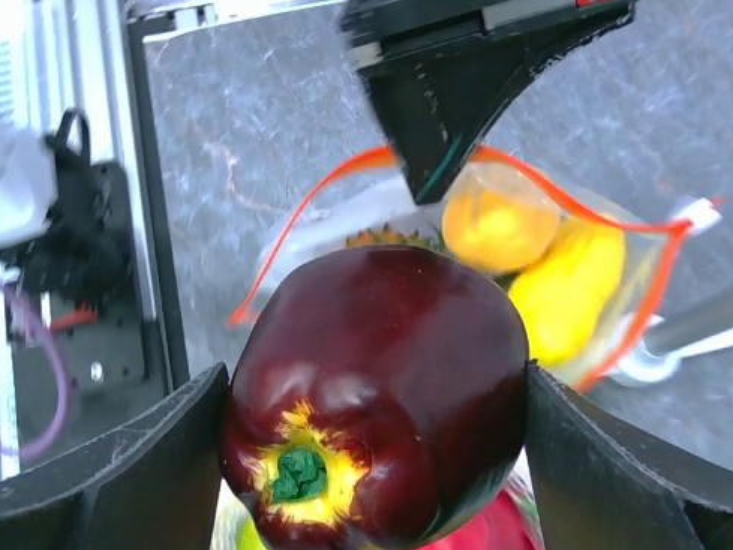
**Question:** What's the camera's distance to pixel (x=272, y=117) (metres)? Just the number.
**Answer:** 0.547

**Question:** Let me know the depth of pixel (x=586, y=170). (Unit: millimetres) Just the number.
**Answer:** 528

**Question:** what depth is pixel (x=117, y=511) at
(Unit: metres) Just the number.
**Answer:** 0.082

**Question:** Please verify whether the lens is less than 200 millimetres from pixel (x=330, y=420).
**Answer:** yes

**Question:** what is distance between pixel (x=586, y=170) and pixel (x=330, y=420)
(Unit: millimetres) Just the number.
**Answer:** 482

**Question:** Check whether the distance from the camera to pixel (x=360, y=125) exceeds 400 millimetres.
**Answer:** yes

